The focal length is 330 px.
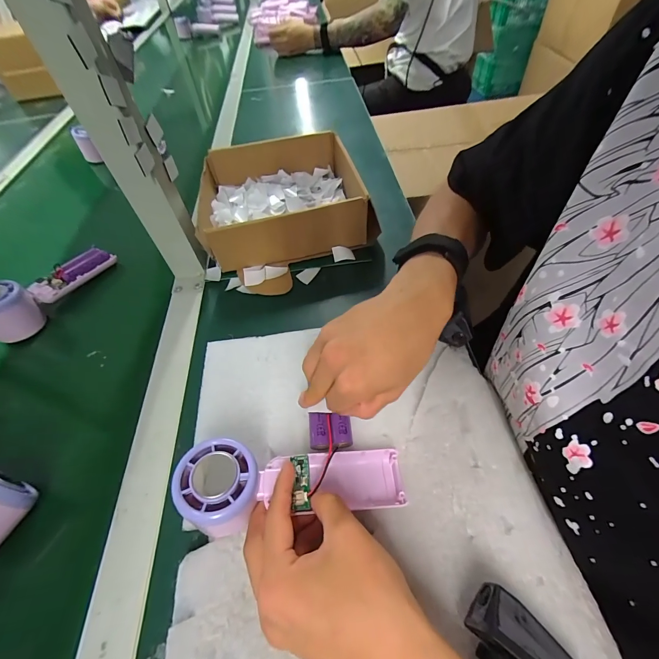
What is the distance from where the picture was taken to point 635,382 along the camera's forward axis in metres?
0.176

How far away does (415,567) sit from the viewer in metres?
0.232

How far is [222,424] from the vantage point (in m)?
0.305

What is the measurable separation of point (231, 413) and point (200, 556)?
4.38 inches

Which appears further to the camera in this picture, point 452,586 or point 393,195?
point 393,195

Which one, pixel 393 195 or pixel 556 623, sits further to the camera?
pixel 393 195

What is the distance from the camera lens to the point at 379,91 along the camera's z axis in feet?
3.494

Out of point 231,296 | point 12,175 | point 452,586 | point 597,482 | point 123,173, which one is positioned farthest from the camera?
point 12,175

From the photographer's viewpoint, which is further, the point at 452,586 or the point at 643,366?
the point at 452,586

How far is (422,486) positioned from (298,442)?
108 millimetres

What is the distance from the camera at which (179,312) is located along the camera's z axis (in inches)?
15.69

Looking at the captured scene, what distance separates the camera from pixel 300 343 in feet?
1.147

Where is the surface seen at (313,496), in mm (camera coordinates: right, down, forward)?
(-11, 121, 239)

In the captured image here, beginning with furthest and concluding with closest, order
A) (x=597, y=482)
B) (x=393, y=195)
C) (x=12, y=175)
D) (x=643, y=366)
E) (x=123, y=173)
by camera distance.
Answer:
1. (x=12, y=175)
2. (x=393, y=195)
3. (x=123, y=173)
4. (x=597, y=482)
5. (x=643, y=366)

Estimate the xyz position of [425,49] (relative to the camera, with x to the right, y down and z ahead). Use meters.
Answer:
(0.297, -0.868, 1.027)

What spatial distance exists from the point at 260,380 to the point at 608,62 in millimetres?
338

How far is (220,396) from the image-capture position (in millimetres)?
324

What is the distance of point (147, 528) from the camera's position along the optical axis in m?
0.273

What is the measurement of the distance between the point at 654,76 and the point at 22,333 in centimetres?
60.1

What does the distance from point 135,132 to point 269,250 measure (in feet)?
0.572

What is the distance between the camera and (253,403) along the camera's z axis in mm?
318

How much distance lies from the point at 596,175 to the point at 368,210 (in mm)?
254

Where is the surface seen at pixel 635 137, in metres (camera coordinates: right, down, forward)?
(0.161, -0.101, 0.174)
